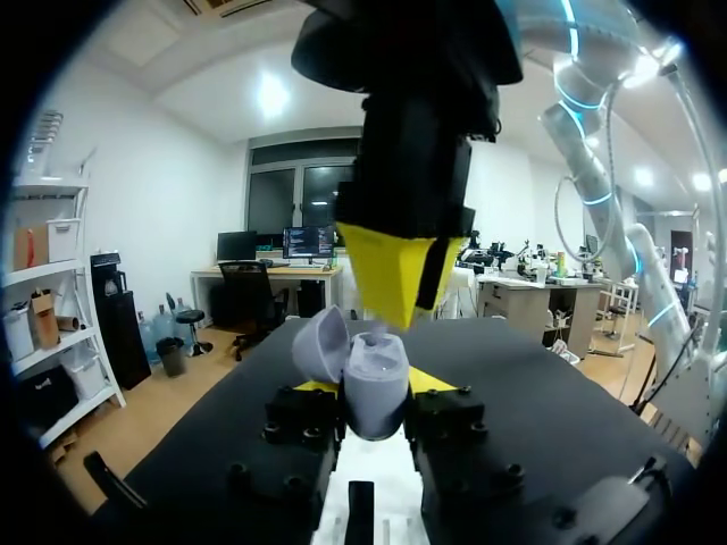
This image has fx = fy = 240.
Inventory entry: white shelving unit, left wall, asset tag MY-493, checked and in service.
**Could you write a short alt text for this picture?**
A wide-angle view of a gripper holding a small pale purple object over a dark table in a bright lab with a white robot arm.

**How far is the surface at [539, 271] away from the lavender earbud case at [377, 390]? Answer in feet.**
5.9 feet.

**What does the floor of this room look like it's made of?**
Wood or wood-look laminate

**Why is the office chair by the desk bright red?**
The office chair by the desk is actually black, not red.

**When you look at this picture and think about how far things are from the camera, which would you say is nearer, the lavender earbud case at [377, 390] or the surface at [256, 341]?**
The lavender earbud case at [377, 390].

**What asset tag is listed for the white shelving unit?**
MY-493

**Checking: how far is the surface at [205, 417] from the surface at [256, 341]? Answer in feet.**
6.7 feet.

